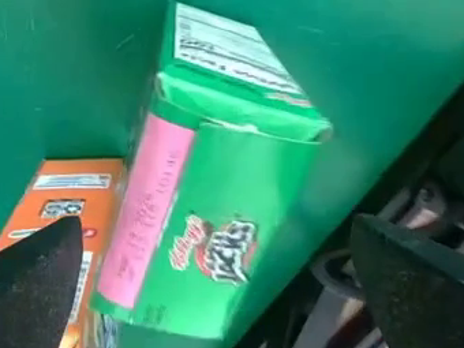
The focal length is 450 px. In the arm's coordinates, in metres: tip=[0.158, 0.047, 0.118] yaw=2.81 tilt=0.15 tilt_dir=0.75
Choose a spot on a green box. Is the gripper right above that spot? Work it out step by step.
Green box: pixel (217, 250)
Going straight down, the gripper lands at: (227, 240)
Offset right in the picture ~ -0.002 m
Offset up in the picture ~ -0.003 m
Picture right, in the arm's axes = (cos(yaw), sin(yaw)) = (cos(2.81), sin(2.81)) = (-0.946, 0.326)
Picture up, in the arm's axes = (-sin(yaw), cos(yaw)) = (-0.326, -0.946)
Move = offset right * picture right + offset up * picture up = -0.002 * (-0.946, 0.326) + (-0.003) * (-0.326, -0.946) = (0.003, 0.002) m
New position = tip + move = (0.158, 0.047) + (0.003, 0.002) = (0.161, 0.049) m
Length of the move = sqrt(0.003**2 + 0.002**2) = 0.004 m
Lined up (within 0.02 m)? 0.004 < 0.02, so yes
